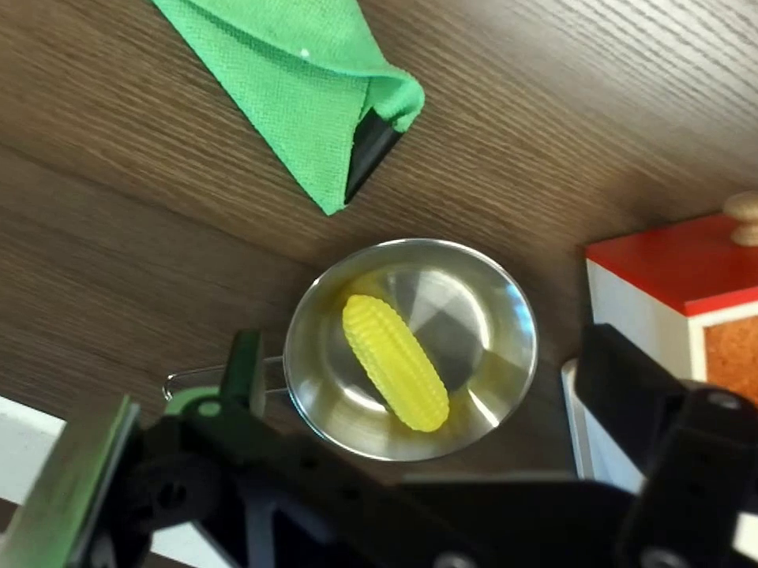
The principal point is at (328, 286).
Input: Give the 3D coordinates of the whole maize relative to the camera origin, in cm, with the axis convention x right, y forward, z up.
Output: (3.8, 31.6, -4.2)
